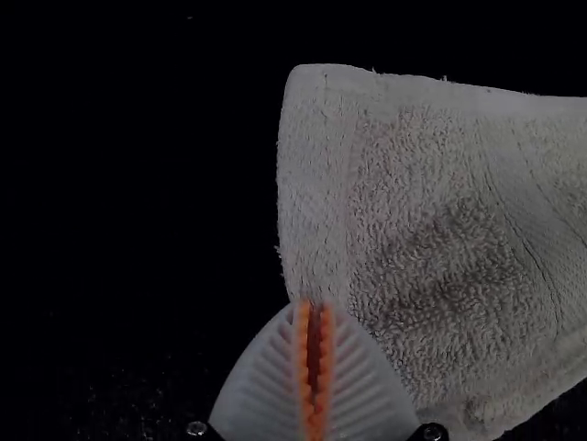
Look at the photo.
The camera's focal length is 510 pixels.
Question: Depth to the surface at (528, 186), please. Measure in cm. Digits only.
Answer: 16.5

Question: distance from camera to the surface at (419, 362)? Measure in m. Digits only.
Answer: 0.149

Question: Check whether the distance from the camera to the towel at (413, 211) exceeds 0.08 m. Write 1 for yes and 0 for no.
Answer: 1

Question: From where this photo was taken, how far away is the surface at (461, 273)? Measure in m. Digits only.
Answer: 0.156

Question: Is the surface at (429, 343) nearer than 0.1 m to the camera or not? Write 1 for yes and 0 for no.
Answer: 0

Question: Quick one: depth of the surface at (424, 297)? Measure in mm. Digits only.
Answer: 153

